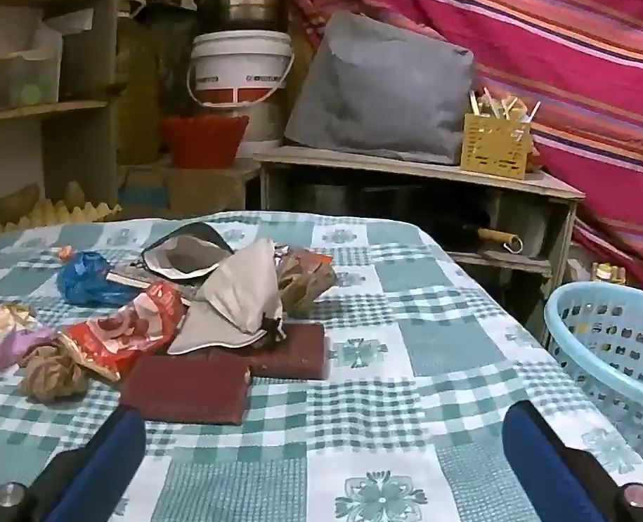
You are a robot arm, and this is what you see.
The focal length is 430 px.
Q1. Work out how much farther the surface at (287, 119) lies from the camera than the surface at (17, 382) does. Roughly is fine.
A1. approx. 0.97 metres

Q2. How far back from the lens is the surface at (614, 278)? Roughly is fine.
A2. approx. 1.05 metres

Q3. More than 2 metres between the camera and the surface at (153, 76)? Yes or no?
A3. no

